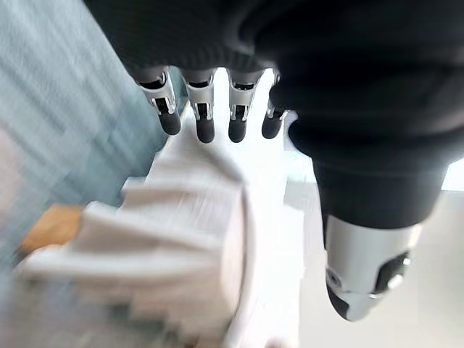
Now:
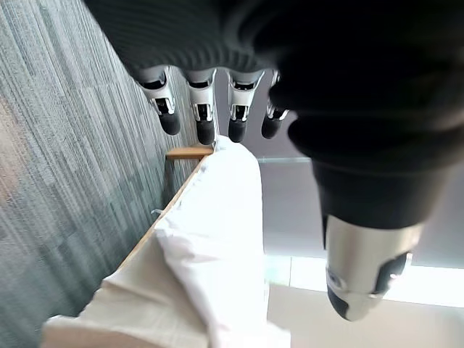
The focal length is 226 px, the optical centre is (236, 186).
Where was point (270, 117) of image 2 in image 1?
on the gripper
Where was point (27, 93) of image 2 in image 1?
out of view
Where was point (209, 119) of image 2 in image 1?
on the gripper
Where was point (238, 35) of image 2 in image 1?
on the gripper
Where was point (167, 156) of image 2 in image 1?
hidden
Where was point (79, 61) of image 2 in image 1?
out of view
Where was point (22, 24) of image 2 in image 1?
out of view
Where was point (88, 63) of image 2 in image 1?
out of view
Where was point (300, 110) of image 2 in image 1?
on the gripper
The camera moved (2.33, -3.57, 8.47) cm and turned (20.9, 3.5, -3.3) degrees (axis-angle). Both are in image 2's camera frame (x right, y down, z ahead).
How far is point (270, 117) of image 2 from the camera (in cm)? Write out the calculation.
Same point in image 1: it moves with the camera, so can't triangulate
Estimated depth ~ 15.4 cm
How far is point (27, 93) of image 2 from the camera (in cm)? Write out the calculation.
Same point in image 1: out of view, so can't triangulate
Estimated depth ~ 55.6 cm
